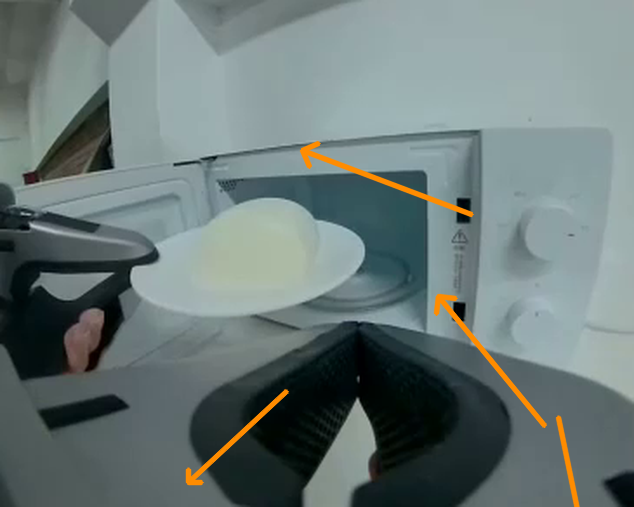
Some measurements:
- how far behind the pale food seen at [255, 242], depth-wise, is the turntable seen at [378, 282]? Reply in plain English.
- It's 0.196 meters farther away.
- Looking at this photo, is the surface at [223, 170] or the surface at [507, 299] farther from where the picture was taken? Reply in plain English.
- The surface at [223, 170] sits farther back.
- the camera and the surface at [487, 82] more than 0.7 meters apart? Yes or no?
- No.
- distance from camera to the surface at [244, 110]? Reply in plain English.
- The depth is 0.618 meters.
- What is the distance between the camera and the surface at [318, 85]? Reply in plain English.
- It's about 0.482 meters away.
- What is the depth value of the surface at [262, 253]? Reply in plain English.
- Somewhere near 0.166 meters.
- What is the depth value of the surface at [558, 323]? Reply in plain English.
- That's 0.158 meters.
